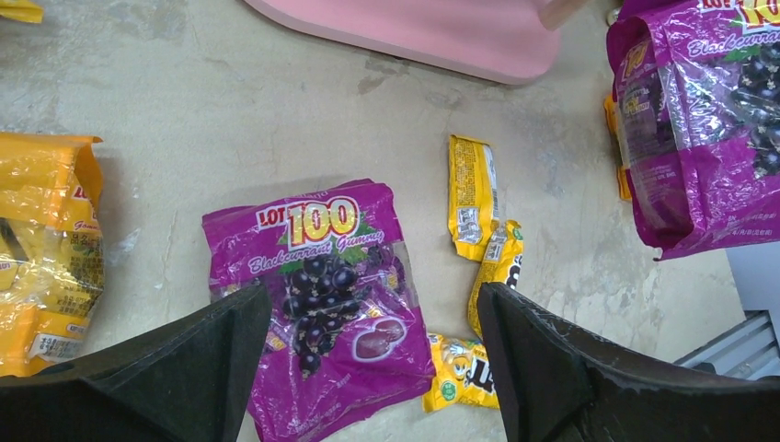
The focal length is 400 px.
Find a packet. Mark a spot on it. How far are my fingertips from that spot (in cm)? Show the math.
Where the fingertips would meet: pixel (375, 292), depth ≈ 14.8 cm
Packet: pixel (472, 221), depth ≈ 38.1 cm
Ahead = object depth - fingertip depth = 38.1 - 14.8 = 23.3 cm
Right of the fingertips ≈ 8.1 cm
Down from the fingertips ≈ -2.8 cm
Distance = √(ahead² + right² + down²) = √(23.3² + 8.1² + (-2.8)²) = 24.8 cm
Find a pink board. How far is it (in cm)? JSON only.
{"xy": [483, 39], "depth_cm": 41.6}
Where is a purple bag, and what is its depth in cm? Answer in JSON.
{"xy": [313, 244], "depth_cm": 25.8}
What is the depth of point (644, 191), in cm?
25.4
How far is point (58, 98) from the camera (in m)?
0.261
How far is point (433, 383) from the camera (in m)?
0.316
